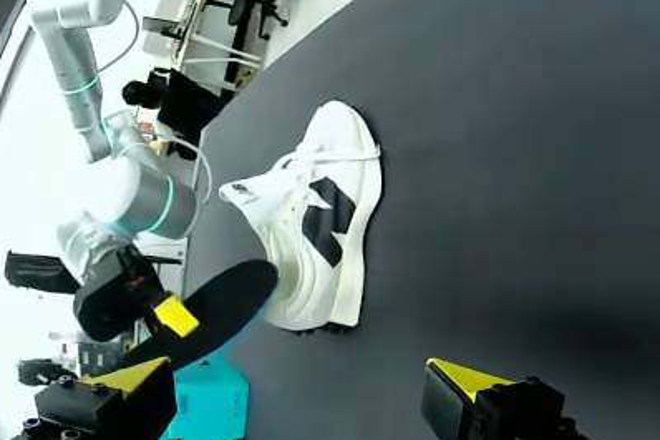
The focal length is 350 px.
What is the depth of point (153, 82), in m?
2.163
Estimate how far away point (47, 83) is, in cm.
261.1
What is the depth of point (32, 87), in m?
2.531
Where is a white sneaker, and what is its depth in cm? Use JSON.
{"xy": [309, 208], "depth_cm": 38.3}
